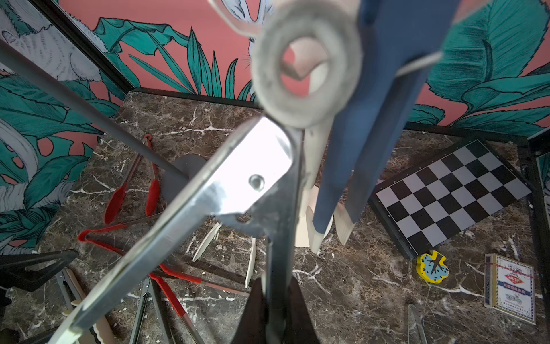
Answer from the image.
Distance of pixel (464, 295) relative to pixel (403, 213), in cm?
16.6 centimeters.
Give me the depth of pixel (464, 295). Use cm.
35.7 centimeters.
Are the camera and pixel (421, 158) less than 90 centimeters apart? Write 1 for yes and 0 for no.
1
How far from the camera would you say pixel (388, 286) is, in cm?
37.7 centimeters.
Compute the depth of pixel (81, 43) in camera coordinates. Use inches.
21.7 inches.
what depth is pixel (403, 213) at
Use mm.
393 millimeters.
